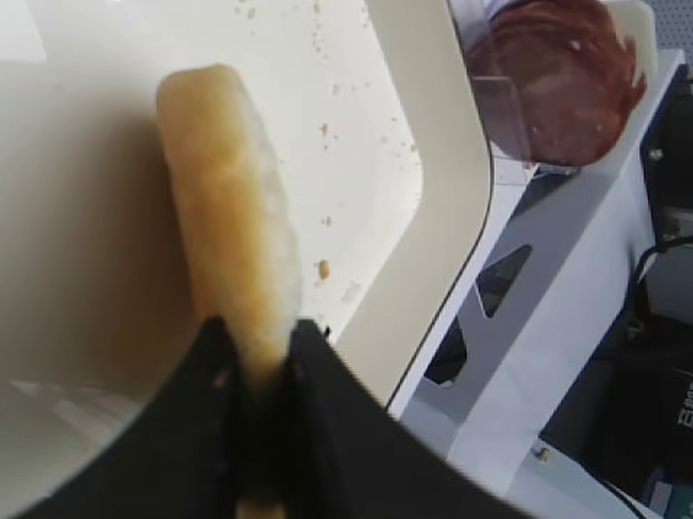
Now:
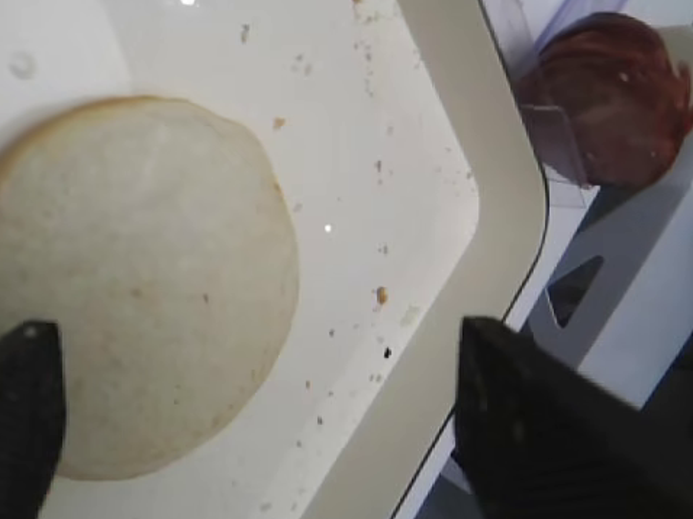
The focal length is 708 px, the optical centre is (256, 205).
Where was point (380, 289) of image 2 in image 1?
[322, 262]
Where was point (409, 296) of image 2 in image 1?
[351, 272]
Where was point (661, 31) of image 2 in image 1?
[608, 4]
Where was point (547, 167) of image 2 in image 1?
[492, 143]
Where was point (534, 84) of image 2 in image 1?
[484, 52]
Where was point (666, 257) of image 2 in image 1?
[592, 247]
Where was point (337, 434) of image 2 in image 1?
hidden
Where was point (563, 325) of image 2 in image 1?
[489, 315]
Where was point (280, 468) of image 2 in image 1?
hidden
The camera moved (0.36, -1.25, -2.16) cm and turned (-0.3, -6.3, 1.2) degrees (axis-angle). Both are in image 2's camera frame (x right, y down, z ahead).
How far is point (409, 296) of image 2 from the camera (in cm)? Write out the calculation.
Same point in image 1: (351, 272)
Lens distortion: small
Corrected for the turn = (351, 272) rotated by (0.3, 6.3, -1.2) degrees = (433, 267)
Parallax in y = 267 − 296 = -29 px
Pixels from centre = 267 − 205 = 62 px
Depth = (focal length × move down − pixels from centre × move ahead) / parallax = (708 × (-1.25) − 62 × (-2.16)) / (-29) = (-885 − (-133.92)) / (-29) = -751.08 / (-29) = 25.9 cm
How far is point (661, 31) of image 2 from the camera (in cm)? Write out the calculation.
Same point in image 1: (608, 4)
Lens distortion: small
Corrected for the turn = (608, 4) rotated by (0.3, 6.3, -1.2) degrees = (707, -22)
Parallax in y = -22 − 31 = -53 px
Pixels from centre = -22 − 205 = -227 px
Depth = (focal length × move down − pixels from centre × move ahead) / parallax = (708 × (-1.25) − (-227) × (-2.16)) / (-53) = (-885 − 490.32) / (-53) = -1375.32 / (-53) = 25.9 cm
